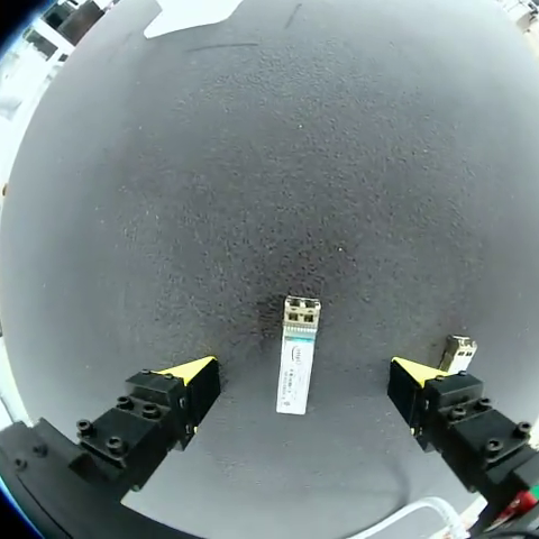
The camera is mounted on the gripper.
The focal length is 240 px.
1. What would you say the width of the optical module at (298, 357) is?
around 1.3 centimetres
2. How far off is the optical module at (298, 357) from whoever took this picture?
around 9.7 centimetres
